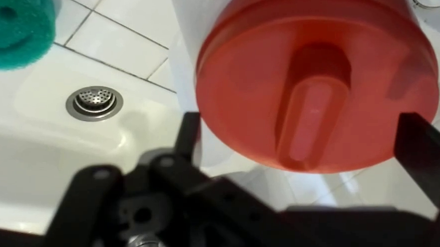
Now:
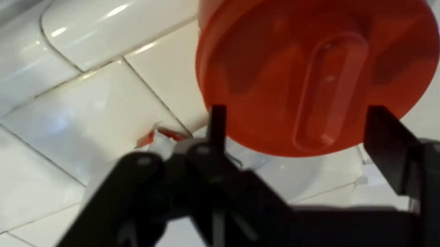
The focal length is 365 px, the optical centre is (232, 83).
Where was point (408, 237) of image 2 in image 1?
on the gripper
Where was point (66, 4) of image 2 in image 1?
out of view
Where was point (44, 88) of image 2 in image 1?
out of view
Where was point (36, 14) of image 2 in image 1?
out of view
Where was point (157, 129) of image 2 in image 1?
out of view
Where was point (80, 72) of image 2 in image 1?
out of view
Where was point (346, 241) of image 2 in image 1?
on the gripper
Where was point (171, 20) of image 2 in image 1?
out of view
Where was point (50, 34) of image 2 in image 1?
out of view
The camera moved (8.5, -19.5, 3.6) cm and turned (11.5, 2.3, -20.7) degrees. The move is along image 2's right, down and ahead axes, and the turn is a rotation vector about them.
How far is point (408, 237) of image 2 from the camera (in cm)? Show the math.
In image 1: it moves with the camera, so can't triangulate
Depth ~ 8.5 cm
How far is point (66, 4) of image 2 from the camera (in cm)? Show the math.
In image 1: out of view, so can't triangulate
Depth ~ 21.9 cm
